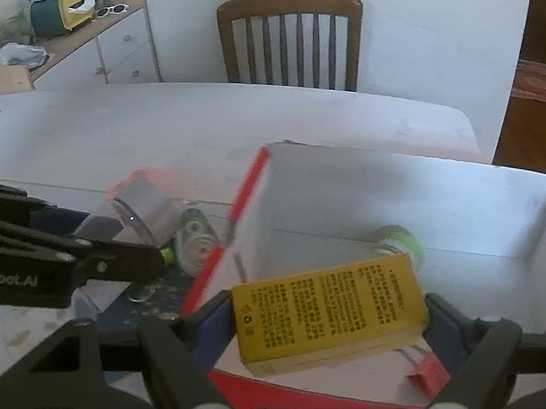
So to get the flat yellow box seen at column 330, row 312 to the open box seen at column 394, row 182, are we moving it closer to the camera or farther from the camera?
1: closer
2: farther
2
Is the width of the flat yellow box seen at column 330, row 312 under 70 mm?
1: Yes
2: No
1
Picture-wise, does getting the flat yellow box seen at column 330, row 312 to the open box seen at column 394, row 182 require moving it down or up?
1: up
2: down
1
